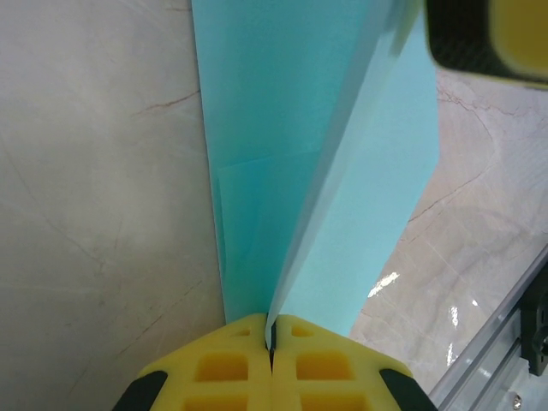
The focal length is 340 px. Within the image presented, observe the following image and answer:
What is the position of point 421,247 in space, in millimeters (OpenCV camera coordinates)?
(65, 17, 144)

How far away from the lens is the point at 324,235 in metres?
0.104

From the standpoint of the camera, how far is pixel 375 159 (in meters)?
0.114

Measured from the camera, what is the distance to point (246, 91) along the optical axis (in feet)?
0.262

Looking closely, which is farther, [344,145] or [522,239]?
[522,239]

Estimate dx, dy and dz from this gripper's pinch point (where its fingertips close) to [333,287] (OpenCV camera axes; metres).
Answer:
(0.020, -0.009, 0.016)

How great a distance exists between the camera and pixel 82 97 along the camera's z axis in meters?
0.063

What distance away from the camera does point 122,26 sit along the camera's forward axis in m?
0.065

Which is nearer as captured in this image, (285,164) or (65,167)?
(65,167)

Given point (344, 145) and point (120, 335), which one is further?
point (344, 145)

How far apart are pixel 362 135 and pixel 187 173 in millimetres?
59

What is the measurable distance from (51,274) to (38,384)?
0.070 feet

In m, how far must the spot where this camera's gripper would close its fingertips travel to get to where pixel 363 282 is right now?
0.042

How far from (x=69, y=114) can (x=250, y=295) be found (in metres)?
0.057

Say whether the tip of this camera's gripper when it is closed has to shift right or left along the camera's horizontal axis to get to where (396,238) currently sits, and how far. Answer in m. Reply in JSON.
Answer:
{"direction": "right", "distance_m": 0.048}

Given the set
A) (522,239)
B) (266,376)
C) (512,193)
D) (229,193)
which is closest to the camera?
(266,376)

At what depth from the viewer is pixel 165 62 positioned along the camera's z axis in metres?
0.071

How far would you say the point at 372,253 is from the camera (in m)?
0.120

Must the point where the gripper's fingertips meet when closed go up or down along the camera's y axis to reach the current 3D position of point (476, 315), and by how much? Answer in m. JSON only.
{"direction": "down", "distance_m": 0.027}

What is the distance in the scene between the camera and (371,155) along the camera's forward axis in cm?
11.2

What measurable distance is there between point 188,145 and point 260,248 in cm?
3.1

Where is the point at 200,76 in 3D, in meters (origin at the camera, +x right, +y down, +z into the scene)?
(-0.015, -0.029, 0.076)

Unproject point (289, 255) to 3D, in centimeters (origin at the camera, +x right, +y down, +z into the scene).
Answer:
(0.6, 1.3, 9.0)

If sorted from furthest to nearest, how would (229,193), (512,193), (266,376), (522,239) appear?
(522,239) > (512,193) > (229,193) > (266,376)

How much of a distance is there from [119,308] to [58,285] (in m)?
0.013

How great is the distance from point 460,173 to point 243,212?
0.403 ft

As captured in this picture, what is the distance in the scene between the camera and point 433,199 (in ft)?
0.476
